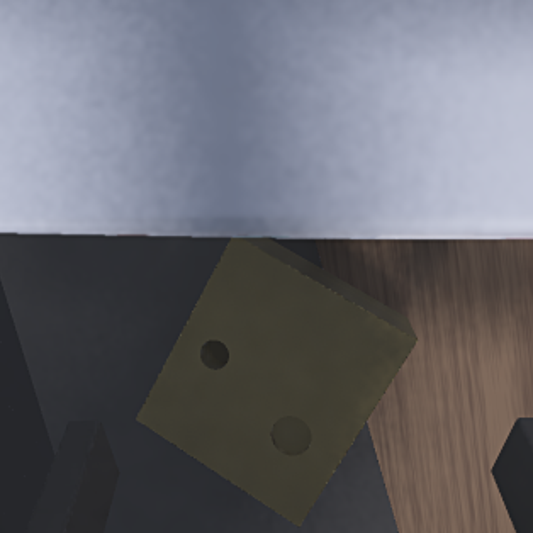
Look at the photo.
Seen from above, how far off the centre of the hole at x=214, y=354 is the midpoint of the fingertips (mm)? about 56mm
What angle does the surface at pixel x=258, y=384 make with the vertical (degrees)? about 90°
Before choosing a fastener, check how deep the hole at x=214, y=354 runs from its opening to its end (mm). about 15mm
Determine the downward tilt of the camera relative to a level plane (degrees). about 77°
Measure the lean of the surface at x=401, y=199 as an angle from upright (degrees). about 90°
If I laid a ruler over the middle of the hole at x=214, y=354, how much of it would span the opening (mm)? about 14mm
